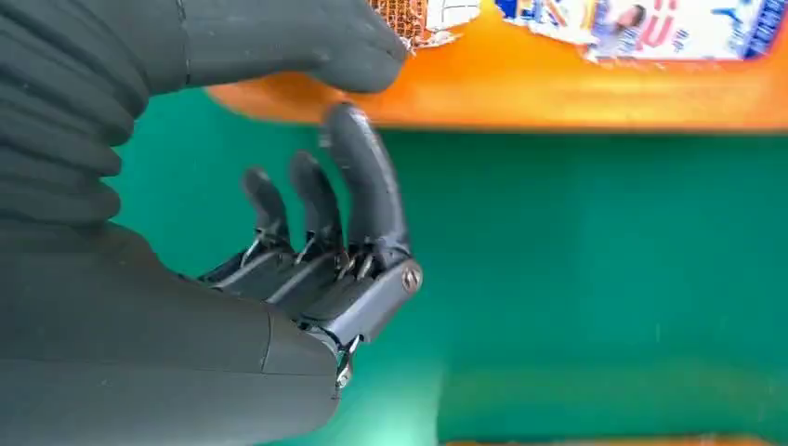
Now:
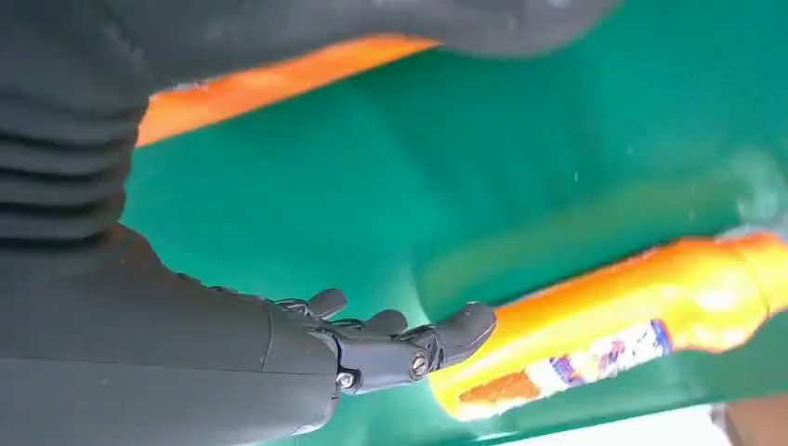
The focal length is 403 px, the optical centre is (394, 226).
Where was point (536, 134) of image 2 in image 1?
[637, 252]
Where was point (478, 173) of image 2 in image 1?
[567, 273]
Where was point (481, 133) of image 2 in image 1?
[588, 234]
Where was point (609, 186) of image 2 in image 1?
[685, 329]
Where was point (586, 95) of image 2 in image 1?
[697, 230]
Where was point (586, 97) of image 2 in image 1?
[696, 232]
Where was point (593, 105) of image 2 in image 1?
[699, 242]
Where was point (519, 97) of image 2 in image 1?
[637, 211]
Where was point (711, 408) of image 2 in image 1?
out of view
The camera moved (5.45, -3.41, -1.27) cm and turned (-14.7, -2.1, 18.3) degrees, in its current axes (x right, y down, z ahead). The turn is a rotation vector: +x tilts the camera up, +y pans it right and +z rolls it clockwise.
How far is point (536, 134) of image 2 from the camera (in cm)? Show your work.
Match in image 1: (637, 252)
Lens distortion: small
Corrected for the turn = (637, 252) rotated by (14.7, 2.1, -18.3) degrees = (647, 62)
Shift in x = 647 - 536 = 111 px
Pixels from centre = 647 - 394 = 253 px
Depth = (focal length * move right - pixels from centre * move ahead) / shift = (403 * 5.45 - 253 * (-1.27)) / 111 = (2196.35 - (-321.31)) / 111 = 2517.66 / 111 = 22.7 cm
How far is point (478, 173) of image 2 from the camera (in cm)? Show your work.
Match in image 1: (567, 273)
Lens distortion: small
Corrected for the turn = (567, 273) rotated by (14.7, 2.1, -18.3) degrees = (578, 109)
Shift in x = 578 - 478 = 100 px
Pixels from centre = 578 - 394 = 184 px
Depth = (focal length * move right - pixels from centre * move ahead) / shift = (403 * 5.45 - 184 * (-1.27)) / 100 = (2196.35 - (-233.68)) / 100 = 2430.03 / 100 = 24.3 cm
